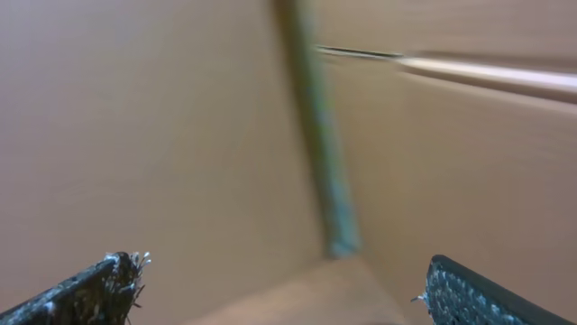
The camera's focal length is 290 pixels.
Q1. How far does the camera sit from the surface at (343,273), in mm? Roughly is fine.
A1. 617

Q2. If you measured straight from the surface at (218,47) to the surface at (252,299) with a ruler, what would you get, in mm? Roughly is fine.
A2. 497

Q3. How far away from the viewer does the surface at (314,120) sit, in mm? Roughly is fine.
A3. 533

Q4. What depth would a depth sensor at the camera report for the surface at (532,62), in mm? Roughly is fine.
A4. 171

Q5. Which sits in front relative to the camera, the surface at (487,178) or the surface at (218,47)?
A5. surface at (487,178)

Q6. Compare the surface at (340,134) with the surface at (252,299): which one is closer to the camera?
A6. surface at (340,134)

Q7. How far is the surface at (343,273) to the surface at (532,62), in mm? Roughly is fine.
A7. 536

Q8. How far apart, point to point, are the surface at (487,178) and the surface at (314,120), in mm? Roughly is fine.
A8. 331

